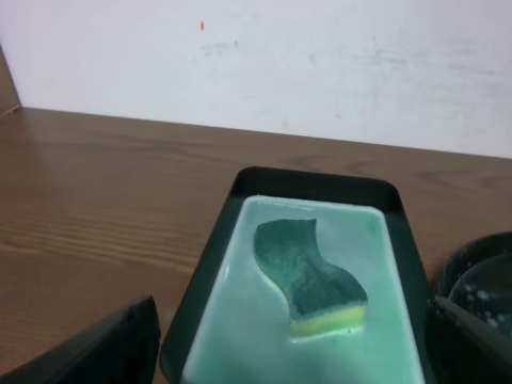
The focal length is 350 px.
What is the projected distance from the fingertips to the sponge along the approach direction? About 0.136 m along the axis.
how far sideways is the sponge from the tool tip 0.025 m right.
